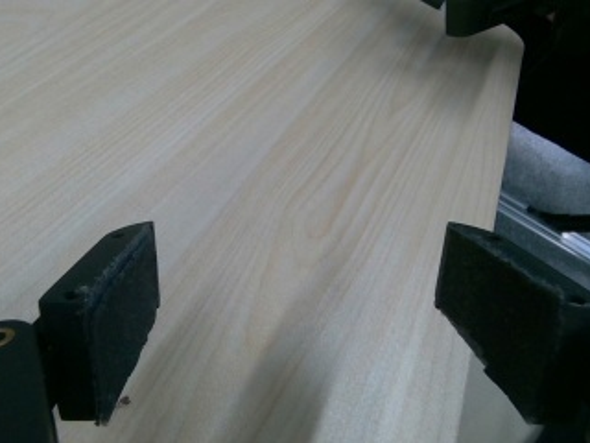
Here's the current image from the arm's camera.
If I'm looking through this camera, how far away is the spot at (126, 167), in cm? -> 14.6 cm
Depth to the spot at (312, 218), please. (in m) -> 0.161 m
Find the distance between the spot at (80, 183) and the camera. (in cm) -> 13.6 cm
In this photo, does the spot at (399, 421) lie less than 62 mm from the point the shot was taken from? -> no
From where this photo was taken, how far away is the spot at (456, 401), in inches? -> 5.3 in
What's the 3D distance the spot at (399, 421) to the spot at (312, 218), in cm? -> 7.6 cm
